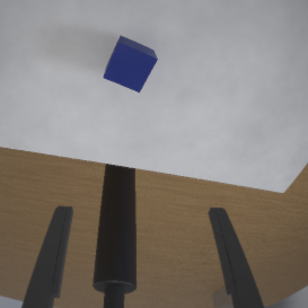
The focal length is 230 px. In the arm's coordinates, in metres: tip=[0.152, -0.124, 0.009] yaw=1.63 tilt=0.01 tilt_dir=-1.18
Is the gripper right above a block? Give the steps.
Block: pixel (130, 65)
Spot straight below the gripper: (137, 106)
Error right in the picture ≈ -0.006 m
Error up in the picture ≈ 0.042 m
Picture right, in the arm's axes = (cos(yaw), sin(yaw)) = (cos(1.63), sin(1.63)) = (-0.059, 0.998)
Picture up, in the arm's axes = (-sin(yaw), cos(yaw)) = (-0.998, -0.059)
Move = error right × picture right + error up × picture up = -0.006 × (-0.059, 0.998) + 0.042 × (-0.998, -0.059) = (-0.042, -0.008) m
Target = tip + move = (0.152, -0.124) + (-0.042, -0.008) = (0.110, -0.132) m
Length of the move = √((-0.042)² + (-0.008)²) = 0.043 m
Lined up (within 0.02 m)? 0.043 ≥ 0.02, so no
